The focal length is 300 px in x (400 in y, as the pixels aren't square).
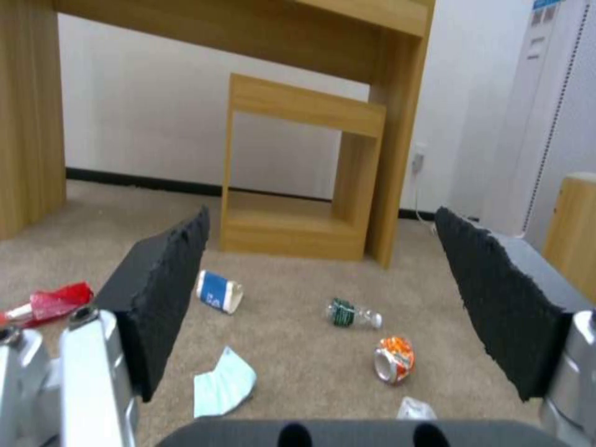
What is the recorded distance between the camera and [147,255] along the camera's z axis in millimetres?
86

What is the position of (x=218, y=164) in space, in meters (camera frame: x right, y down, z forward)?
(-0.450, -0.237, 1.645)

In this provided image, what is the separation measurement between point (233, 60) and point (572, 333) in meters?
1.690

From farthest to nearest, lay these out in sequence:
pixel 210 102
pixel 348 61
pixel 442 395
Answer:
pixel 210 102
pixel 348 61
pixel 442 395

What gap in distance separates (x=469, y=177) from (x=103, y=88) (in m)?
2.204

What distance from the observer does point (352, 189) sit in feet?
4.374

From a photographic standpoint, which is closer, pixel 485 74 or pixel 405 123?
pixel 405 123

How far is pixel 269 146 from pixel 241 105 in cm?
64.6

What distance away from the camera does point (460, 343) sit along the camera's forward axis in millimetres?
893

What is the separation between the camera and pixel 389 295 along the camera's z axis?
1.060 meters

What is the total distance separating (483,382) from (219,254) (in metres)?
0.862

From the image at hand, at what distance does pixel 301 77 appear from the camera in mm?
1669

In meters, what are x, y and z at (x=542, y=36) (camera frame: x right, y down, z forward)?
(1.170, -0.671, 1.440)

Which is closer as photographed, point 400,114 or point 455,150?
point 400,114

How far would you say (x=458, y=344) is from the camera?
2.903 feet

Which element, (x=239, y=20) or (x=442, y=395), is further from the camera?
(x=239, y=20)

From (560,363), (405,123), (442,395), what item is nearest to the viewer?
(560,363)

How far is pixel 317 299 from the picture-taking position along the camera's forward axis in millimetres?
951

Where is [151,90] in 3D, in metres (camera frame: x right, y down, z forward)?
(-0.751, -0.498, 1.506)

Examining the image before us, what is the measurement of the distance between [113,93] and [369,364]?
1507 millimetres

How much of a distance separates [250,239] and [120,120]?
3.013ft

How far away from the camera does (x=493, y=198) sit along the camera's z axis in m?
1.648

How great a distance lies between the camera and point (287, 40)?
4.210 feet
